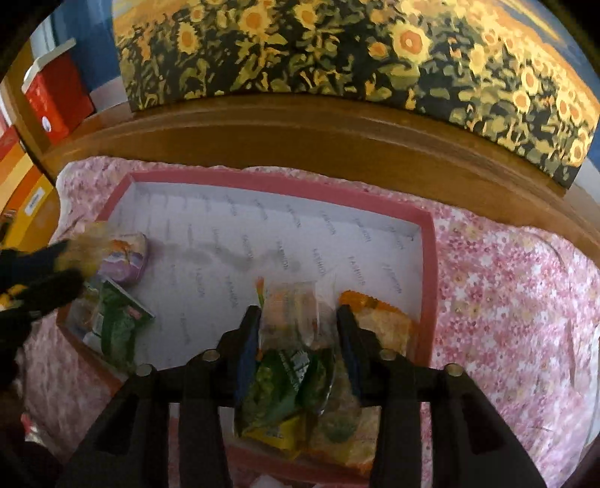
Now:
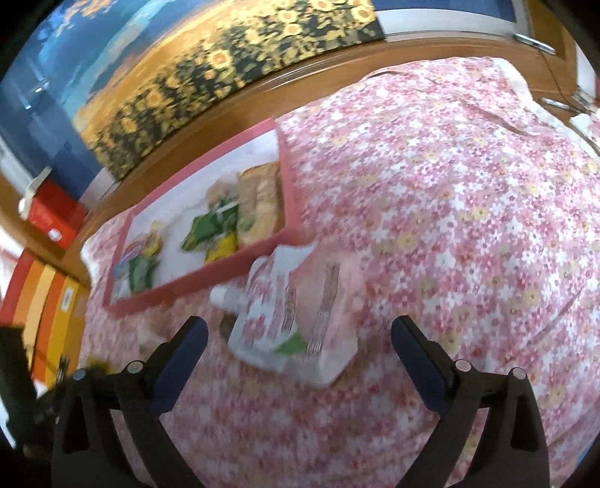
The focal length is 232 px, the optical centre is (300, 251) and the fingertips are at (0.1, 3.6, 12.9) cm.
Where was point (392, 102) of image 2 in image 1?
[533, 285]
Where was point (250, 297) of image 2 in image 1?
out of view
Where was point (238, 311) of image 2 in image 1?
out of view
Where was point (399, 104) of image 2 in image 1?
[536, 292]
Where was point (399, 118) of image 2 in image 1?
[531, 325]
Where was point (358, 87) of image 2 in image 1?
[526, 246]
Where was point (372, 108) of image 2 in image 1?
[517, 281]
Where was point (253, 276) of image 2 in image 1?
out of view
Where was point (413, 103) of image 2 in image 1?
[545, 301]
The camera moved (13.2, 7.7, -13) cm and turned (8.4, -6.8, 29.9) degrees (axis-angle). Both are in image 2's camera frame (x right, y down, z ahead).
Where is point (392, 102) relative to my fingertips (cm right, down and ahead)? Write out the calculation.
Match in image 1: (533, 285)
Lens distortion: too large to triangulate
Depth ≈ 20.2 cm
Right of the camera ≈ 10.0 cm
Down from the camera ≈ -16.4 cm
From the fingertips = (right, down, depth) - fingertips = (10.0, -16.4, 20.2) - (0.1, 3.6, 12.9) = (9.9, -20.0, 7.3) cm
If I closed now, would that point be between the fingertips? no
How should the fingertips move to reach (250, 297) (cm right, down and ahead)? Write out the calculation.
Match in image 1: out of view, so can't triangulate
Depth ≈ 13.7 cm
Right of the camera ≈ -3.1 cm
Down from the camera ≈ 2.8 cm
From the fingertips = (right, down, depth) - fingertips = (-3.1, 2.8, 13.7) - (0.1, 3.6, 12.9) = (-3.2, -0.8, 0.8) cm
If I closed now, would that point be between the fingertips? maybe
